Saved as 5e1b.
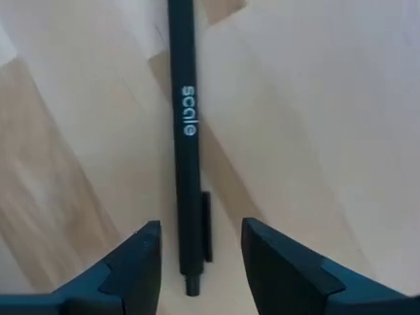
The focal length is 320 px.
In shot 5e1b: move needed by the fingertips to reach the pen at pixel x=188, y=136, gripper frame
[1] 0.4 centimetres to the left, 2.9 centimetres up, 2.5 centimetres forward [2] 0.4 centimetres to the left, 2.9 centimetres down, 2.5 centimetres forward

1

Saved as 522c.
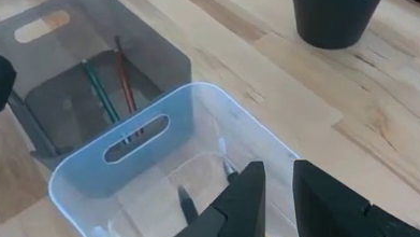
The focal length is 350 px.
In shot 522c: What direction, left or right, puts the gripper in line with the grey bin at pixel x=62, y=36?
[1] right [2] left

2

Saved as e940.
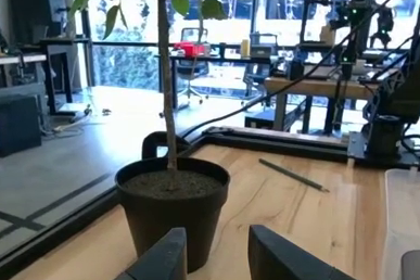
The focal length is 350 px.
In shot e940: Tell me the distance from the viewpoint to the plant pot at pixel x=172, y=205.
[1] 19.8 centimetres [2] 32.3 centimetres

2

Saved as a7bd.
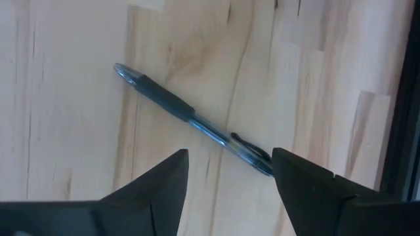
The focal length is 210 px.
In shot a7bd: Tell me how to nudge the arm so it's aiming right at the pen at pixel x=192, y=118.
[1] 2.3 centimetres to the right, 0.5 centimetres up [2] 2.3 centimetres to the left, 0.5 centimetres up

2

